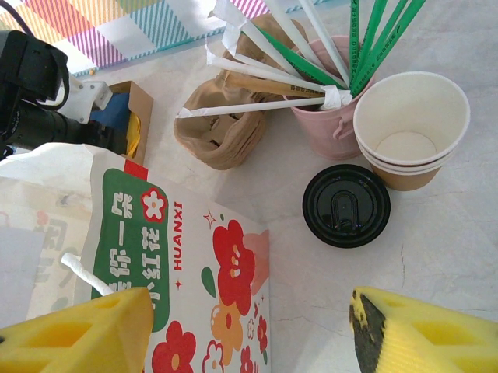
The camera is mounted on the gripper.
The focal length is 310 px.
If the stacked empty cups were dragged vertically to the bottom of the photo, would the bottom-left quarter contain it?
no
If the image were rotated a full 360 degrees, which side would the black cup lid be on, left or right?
right
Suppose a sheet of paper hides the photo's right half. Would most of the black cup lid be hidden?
yes
